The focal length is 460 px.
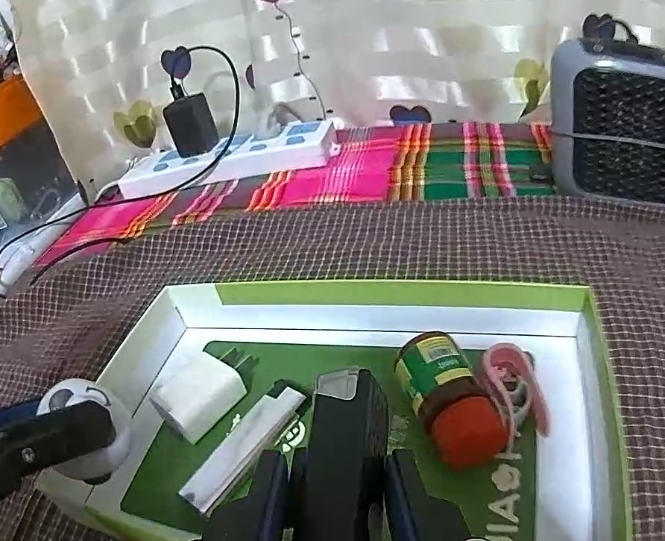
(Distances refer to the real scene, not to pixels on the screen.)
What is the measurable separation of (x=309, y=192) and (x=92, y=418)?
296mm

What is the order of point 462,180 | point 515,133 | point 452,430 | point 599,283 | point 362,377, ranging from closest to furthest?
1. point 362,377
2. point 452,430
3. point 599,283
4. point 462,180
5. point 515,133

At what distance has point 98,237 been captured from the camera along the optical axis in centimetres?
44.8

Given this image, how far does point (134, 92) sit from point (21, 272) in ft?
0.90

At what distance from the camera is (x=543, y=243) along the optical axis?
0.29m

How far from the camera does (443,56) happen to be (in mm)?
445

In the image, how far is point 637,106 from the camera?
0.25m

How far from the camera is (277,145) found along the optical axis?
457 millimetres

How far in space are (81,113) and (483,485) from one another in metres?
0.64

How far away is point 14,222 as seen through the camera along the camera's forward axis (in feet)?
1.72

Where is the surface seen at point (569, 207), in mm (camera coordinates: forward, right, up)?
(313, 178, 53)

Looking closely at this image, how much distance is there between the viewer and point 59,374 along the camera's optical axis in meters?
0.28

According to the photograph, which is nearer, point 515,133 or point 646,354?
point 646,354

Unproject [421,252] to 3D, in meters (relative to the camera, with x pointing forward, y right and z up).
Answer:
(0.303, 0.059, 0.013)

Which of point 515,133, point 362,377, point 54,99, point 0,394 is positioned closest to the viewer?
point 362,377

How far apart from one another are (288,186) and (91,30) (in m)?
0.37

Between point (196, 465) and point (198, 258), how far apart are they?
189 mm

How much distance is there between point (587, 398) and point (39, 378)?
0.34m

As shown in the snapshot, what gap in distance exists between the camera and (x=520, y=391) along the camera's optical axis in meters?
0.18

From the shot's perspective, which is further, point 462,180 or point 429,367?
point 462,180

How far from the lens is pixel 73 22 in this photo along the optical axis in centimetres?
46.6

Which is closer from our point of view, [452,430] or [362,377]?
[362,377]

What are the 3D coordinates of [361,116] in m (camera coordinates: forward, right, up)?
(0.520, 0.033, 0.184)
